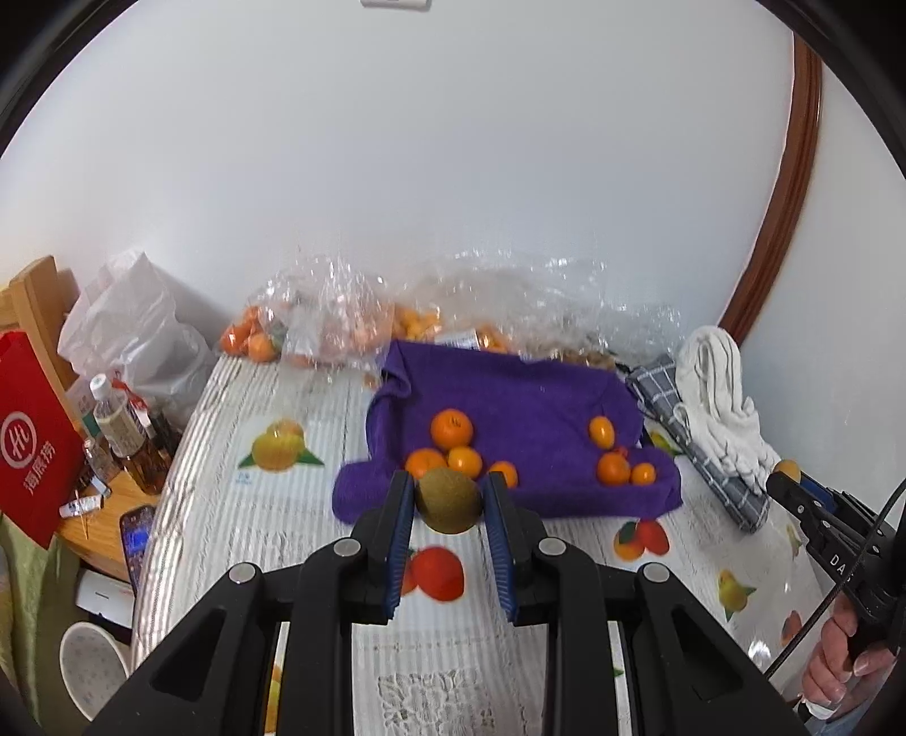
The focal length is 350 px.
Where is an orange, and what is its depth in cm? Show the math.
Location: (452, 429)
Opposite edges: (430, 434), (471, 424)
Apparent span = sqrt((471 - 430)^2 + (434 - 424)^2) = 42 px
True span: about 4.2 cm
Distance from the camera = focal length * true span / apparent span = 350 * 4.2 / 42 = 35.0 cm
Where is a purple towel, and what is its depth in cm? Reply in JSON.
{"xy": [526, 396], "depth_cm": 44.6}
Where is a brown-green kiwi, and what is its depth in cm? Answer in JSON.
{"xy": [449, 499], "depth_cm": 11.5}
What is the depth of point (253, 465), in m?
0.293
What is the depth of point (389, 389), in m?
0.356
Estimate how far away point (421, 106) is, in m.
0.331
